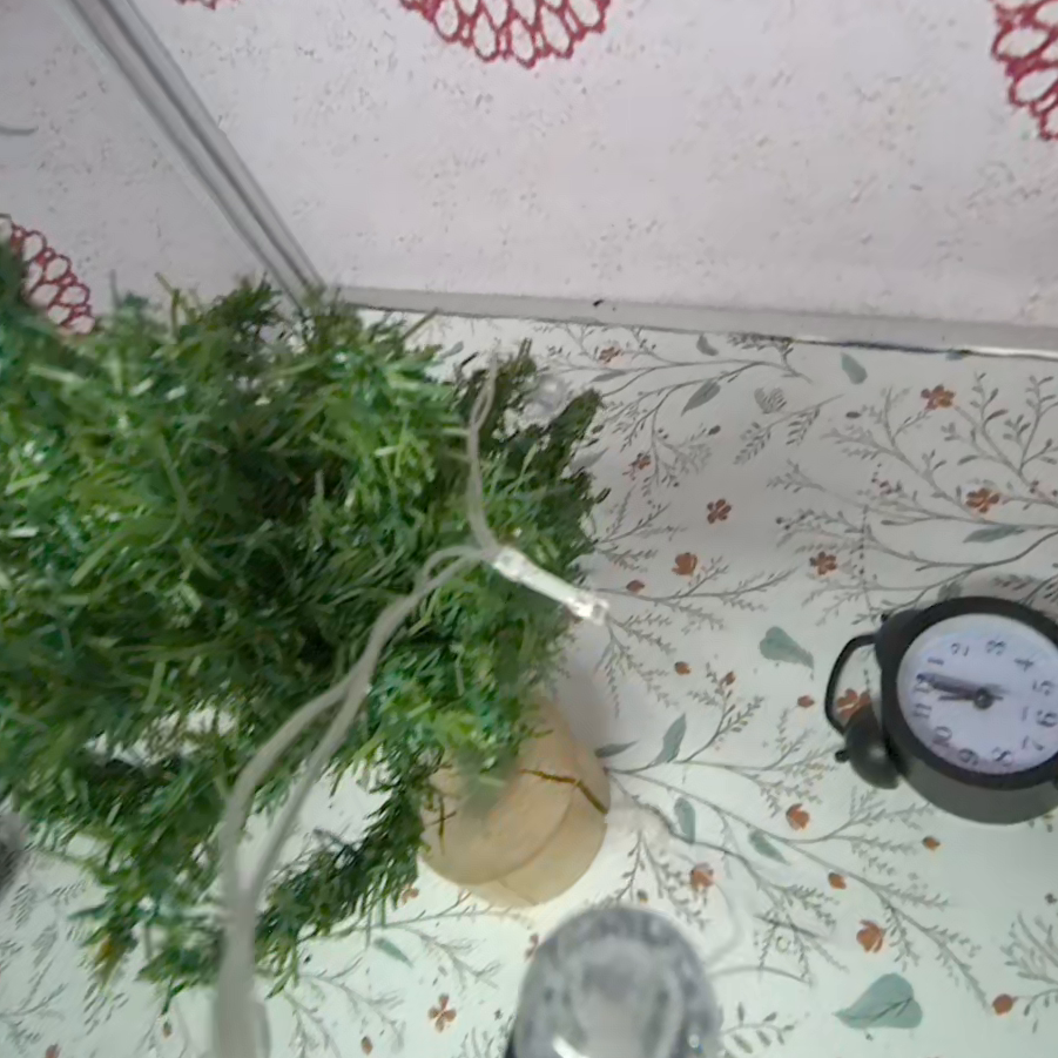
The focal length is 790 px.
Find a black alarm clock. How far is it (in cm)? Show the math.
Location: (981, 719)
Edges: (933, 802), (993, 598)
Apparent span = sqrt((993 - 933)^2 + (802 - 598)^2) = 213 px
Actual span: about 9.1 cm
Depth = focal length * actual span / apparent span = 790 * 9.1 / 213 = 33.8 cm
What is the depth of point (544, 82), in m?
0.54
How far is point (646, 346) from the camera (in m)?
0.60
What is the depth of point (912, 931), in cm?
33.9
